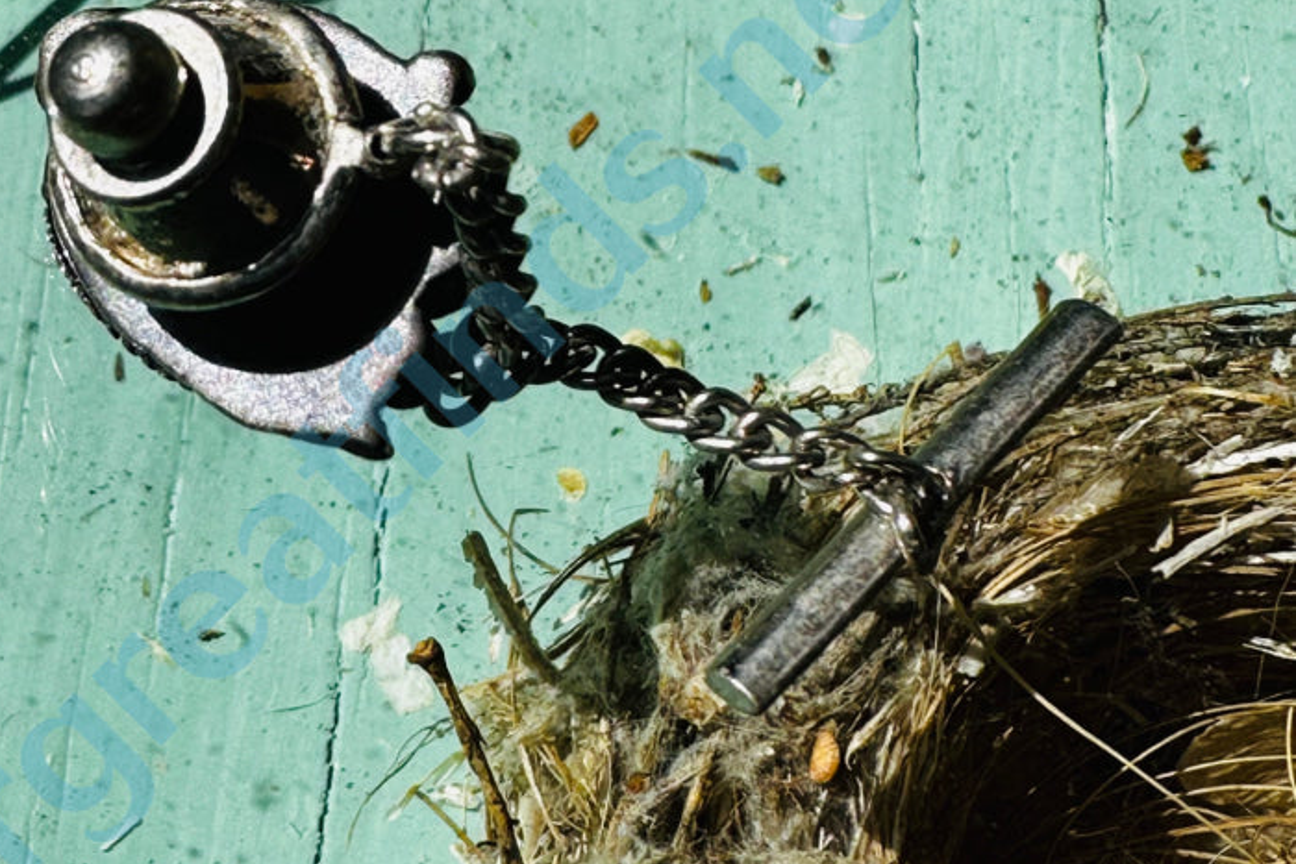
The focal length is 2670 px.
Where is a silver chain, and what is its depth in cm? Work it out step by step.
Location: (597, 350)
Endpoints: (369, 145), (908, 539)
Apparent size = sqrt((908 - 369)**2 + (539 - 145)**2) = 668 px
Actual size ~ 2.2 cm
Depth = focal length * actual size / apparent size = 2670 * 2.2 / 668 = 8.8 cm
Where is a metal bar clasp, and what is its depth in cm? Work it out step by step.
Location: (876, 533)
Endpoints: (724, 700), (1102, 311)
Apparent size = sqrt((1102 - 724)**2 + (700 - 311)**2) = 542 px
Actual size ~ 1.8 cm
Depth = focal length * actual size / apparent size = 2670 * 1.8 / 542 = 8.9 cm
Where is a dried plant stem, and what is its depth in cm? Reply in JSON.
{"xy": [508, 609], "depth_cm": 10.7}
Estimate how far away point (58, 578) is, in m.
0.116
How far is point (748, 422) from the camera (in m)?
0.087
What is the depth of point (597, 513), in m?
0.118
